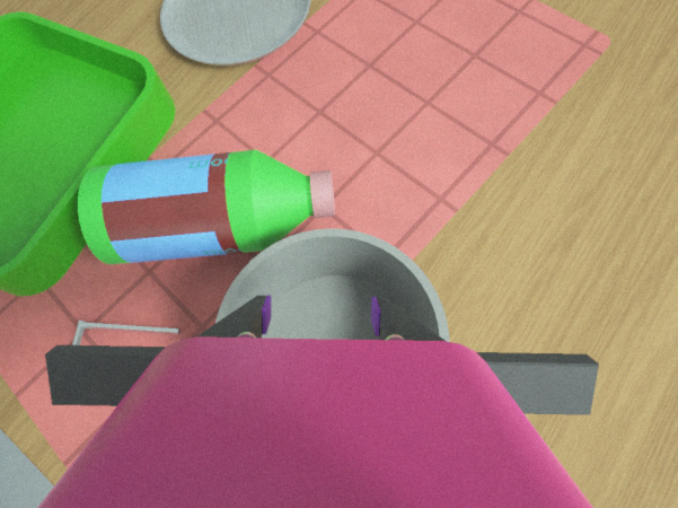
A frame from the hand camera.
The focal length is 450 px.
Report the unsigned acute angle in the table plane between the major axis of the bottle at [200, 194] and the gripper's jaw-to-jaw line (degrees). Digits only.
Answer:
4
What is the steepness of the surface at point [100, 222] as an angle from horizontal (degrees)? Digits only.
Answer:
35
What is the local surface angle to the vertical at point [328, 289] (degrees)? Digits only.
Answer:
90
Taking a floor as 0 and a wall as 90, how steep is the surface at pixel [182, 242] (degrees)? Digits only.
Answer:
68
